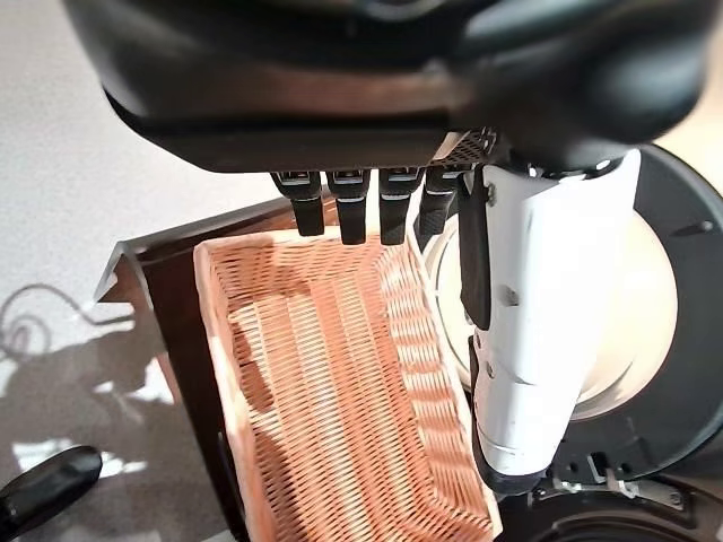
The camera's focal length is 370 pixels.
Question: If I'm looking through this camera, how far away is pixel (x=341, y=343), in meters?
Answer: Maybe 0.394 m.

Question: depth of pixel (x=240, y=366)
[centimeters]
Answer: Around 32.2 cm.

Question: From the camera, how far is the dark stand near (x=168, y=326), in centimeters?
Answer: Roughly 33.3 cm from the viewpoint.

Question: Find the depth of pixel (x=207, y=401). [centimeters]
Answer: About 39.5 cm from the camera.

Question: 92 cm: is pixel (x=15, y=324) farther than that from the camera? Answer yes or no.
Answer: No

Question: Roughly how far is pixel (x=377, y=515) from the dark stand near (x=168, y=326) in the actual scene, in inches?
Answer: I get 10.8 in.

